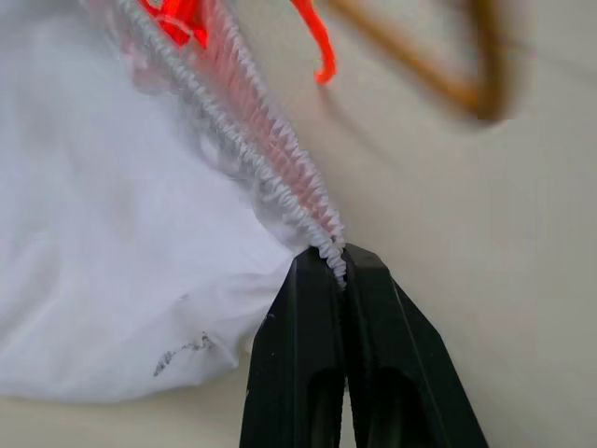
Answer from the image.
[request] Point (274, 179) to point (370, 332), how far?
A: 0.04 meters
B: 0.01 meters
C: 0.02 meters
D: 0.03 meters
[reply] A
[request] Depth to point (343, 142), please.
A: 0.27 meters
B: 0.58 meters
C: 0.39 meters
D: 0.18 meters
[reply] D
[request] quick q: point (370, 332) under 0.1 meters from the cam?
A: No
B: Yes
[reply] B
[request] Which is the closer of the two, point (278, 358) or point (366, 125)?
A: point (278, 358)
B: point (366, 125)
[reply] A
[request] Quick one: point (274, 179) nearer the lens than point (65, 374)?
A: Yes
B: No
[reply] A
